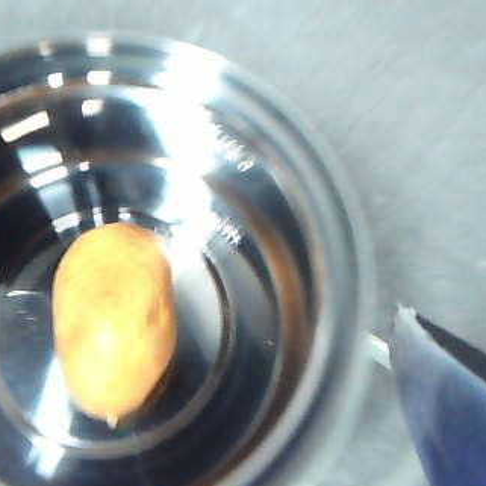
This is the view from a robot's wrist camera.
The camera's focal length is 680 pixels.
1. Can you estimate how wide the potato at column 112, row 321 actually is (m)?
Just about 0.057 meters.
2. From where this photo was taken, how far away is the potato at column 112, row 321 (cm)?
I'd estimate 29.9 centimeters.
